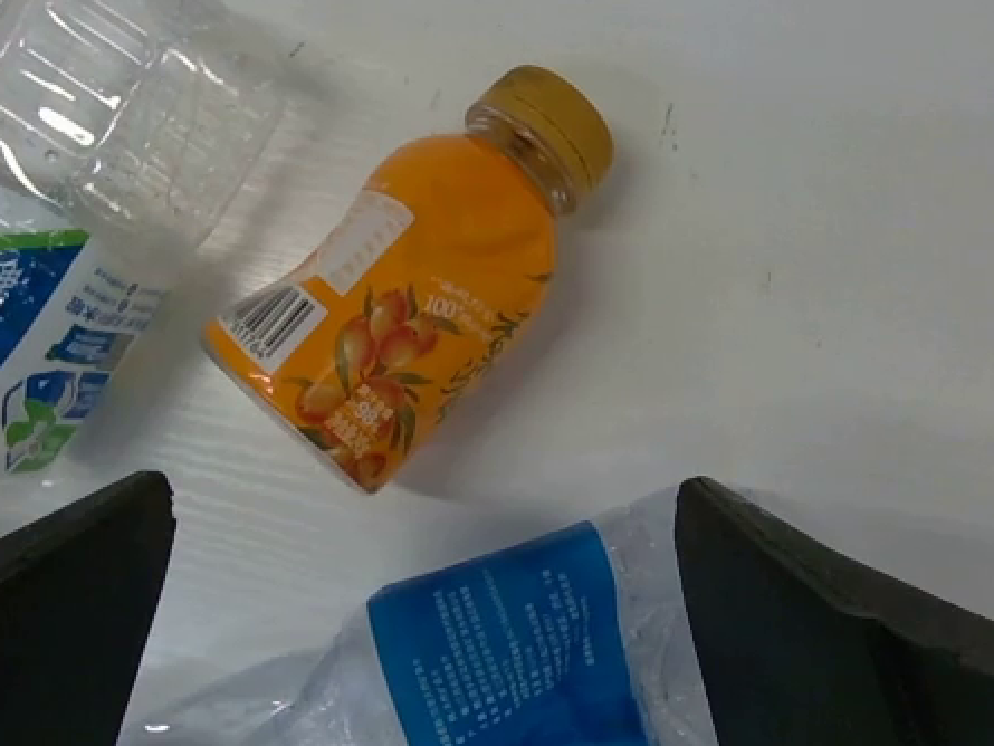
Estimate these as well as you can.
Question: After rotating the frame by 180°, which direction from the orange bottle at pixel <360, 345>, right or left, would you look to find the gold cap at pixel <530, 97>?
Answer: left

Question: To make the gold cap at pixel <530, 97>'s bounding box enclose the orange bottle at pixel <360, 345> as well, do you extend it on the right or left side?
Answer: left

